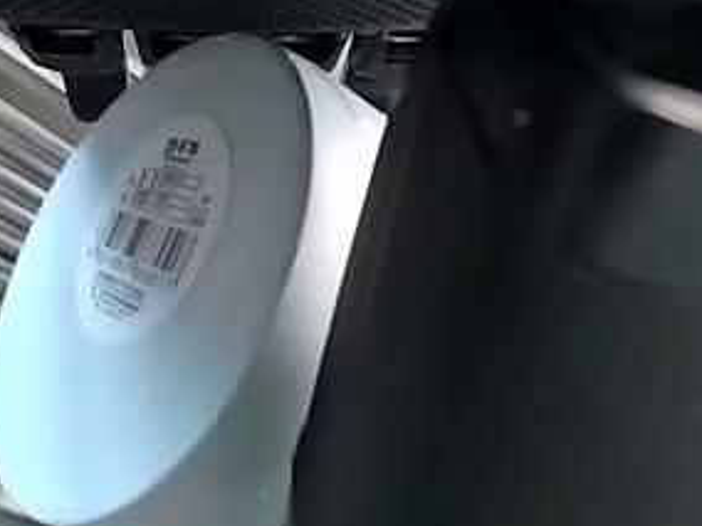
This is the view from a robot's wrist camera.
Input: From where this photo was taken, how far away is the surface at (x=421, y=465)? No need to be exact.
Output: About 5 cm
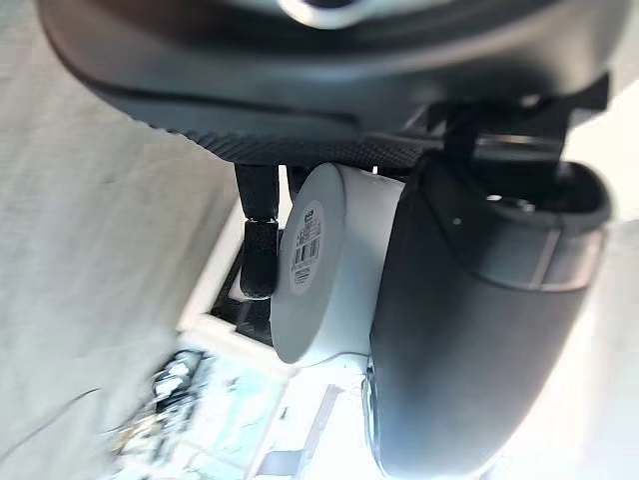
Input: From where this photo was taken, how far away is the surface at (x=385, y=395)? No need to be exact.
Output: About 6 cm
